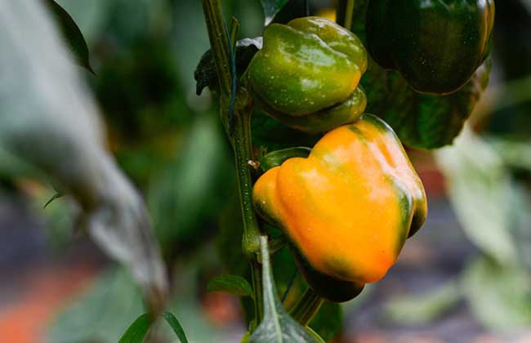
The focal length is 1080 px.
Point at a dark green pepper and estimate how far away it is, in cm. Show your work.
Position in the image: (309, 74)
Opposite edges: (256, 54), (365, 98)
Size in pixels = √((365 - 256)² + (98 - 54)²) = 118 px
True size ≈ 5.6 cm
Depth = focal length · true size / size in pixels = 1080 · 5.6 / 118 = 51.3 cm
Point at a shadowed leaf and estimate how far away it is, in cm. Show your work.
Position in the image: (230, 285)
Opposite edges: (208, 282), (252, 288)
Size in pixels = √((252 - 208)² + (288 - 282)²) = 44 px
True size ≈ 2.2 cm
Depth = focal length · true size / size in pixels = 1080 · 2.2 / 44 = 54.0 cm
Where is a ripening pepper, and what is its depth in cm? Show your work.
Position in the image: (345, 207)
Opposite edges: (311, 287), (381, 120)
Size in pixels = √((381 - 311)² + (287 - 120)²) = 181 px
True size ≈ 8.4 cm
Depth = focal length · true size / size in pixels = 1080 · 8.4 / 181 = 50.1 cm
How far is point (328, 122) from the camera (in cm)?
51.6
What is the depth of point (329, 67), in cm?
50.9
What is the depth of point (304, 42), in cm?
51.3
